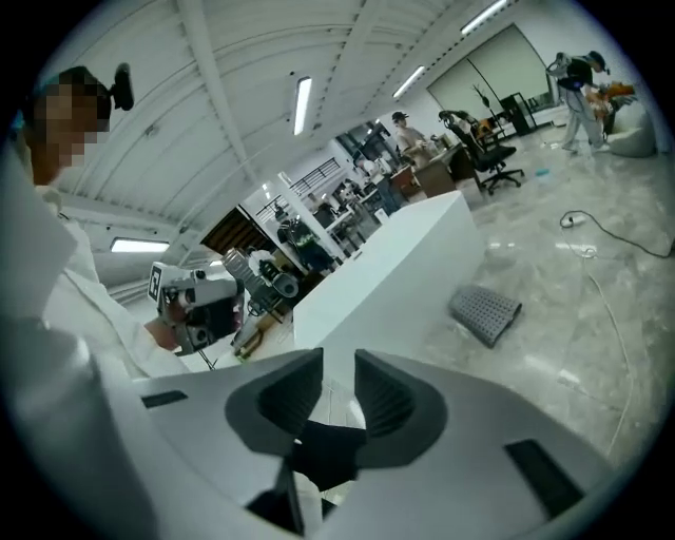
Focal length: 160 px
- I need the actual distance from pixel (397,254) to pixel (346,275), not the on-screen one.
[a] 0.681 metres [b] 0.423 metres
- [b]
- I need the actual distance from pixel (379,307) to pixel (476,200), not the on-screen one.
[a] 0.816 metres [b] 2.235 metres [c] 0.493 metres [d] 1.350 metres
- [b]
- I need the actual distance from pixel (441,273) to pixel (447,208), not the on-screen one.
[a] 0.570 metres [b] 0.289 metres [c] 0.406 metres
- [c]
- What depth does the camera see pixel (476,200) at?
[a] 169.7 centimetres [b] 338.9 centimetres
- [a]
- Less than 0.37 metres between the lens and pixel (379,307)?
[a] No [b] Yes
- [a]
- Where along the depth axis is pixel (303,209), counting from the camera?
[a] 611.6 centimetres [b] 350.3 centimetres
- [b]
